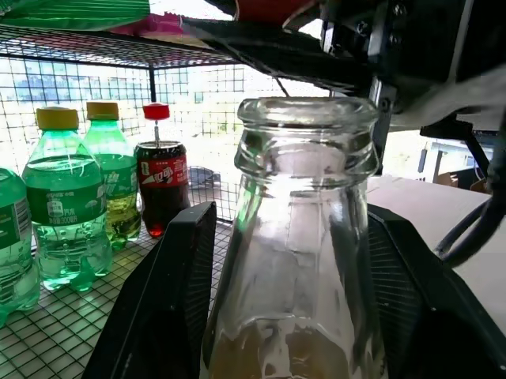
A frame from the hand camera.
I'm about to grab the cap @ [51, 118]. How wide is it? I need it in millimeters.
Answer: 18 mm
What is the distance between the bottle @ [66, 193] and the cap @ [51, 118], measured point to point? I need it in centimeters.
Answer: 6 cm
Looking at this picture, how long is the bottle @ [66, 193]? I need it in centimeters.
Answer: 16 cm
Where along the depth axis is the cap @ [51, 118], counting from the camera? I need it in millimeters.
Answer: 257 mm
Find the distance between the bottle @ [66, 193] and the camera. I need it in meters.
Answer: 0.25 m
